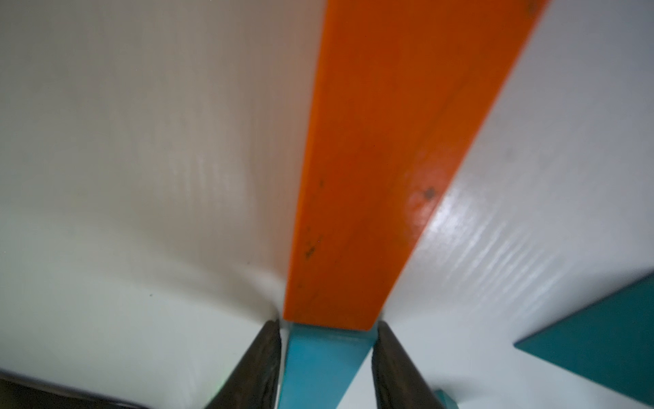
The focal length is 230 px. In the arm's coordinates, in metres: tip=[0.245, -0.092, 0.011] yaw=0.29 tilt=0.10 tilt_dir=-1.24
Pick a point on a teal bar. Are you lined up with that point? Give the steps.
Teal bar: at (318, 367)
Where the gripper would land: (326, 332)
Gap right in the image ≈ -0.002 m
Gap up in the image ≈ -0.001 m
Image right, in the arm's axes = (cos(yaw), sin(yaw)) = (cos(0.29), sin(0.29)) = (0.958, 0.286)
Image up, in the arm's axes = (-sin(yaw), cos(yaw)) = (-0.286, 0.958)
Move = gap right × image right + gap up × image up = -0.002 × (0.958, 0.286) + (-0.001) × (-0.286, 0.958) = (-0.002, -0.002) m
New position = tip + move = (0.245, -0.092) + (-0.002, -0.002) = (0.243, -0.094) m
Length of the move = √((-0.002)² + (-0.002)²) = 0.003 m
Lined up (within 0.02 m)? 0.003 < 0.02, so yes
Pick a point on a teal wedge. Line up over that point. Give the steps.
Teal wedge: at (594, 339)
Where the gripper would land: (326, 332)
Gap right in the image ≈ 0.099 m
Gap up in the image ≈ 0.009 m (measured in the arm's xy plane; from this camera angle, the point appears below the landing spot)
Image right, in the arm's axes = (cos(yaw), sin(yaw)) = (cos(0.29), sin(0.29)) = (0.958, 0.286)
Image up, in the arm's axes = (-sin(yaw), cos(yaw)) = (-0.286, 0.958)
Move = gap right × image right + gap up × image up = 0.099 × (0.958, 0.286) + 0.009 × (-0.286, 0.958) = (0.092, 0.037) m
New position = tip + move = (0.245, -0.092) + (0.092, 0.037) = (0.337, -0.055) m
Length of the move = √(0.092² + 0.037²) = 0.099 m
Already lined up (within 0.02 m)? 0.099 ≥ 0.02, so no
